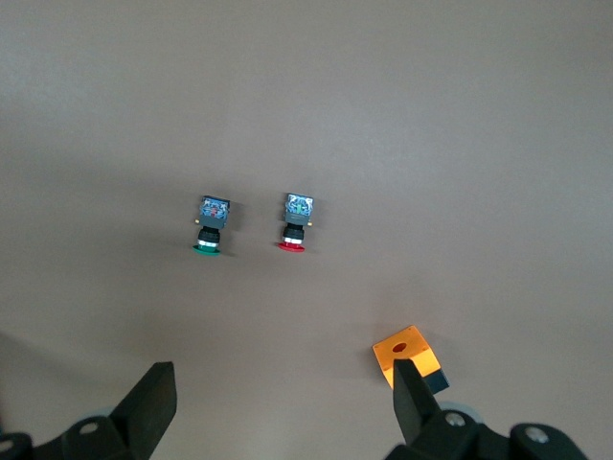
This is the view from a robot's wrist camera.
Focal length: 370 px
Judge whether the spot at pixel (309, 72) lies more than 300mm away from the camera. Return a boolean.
True
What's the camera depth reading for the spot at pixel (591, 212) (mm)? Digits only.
538
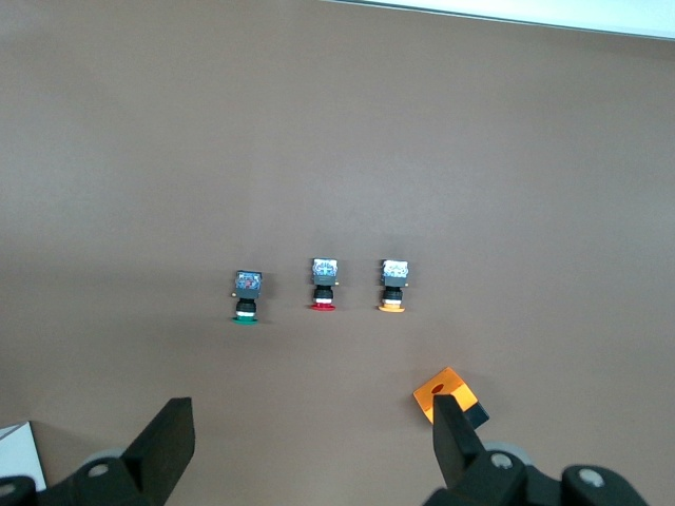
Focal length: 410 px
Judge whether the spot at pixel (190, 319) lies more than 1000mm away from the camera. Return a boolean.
False
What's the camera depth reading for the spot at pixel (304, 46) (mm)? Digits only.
607
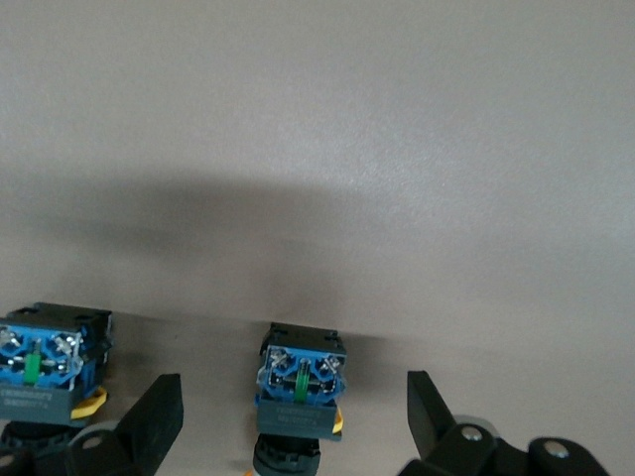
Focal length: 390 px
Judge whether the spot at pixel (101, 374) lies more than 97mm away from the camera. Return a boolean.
True
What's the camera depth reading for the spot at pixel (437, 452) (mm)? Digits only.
95
